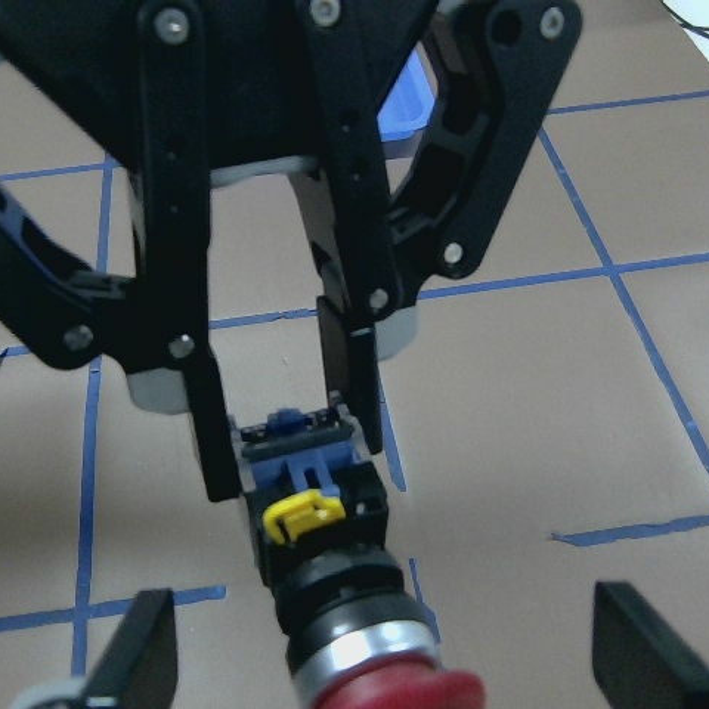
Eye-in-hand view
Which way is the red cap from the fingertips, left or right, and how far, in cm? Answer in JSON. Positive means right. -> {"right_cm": 0.5}
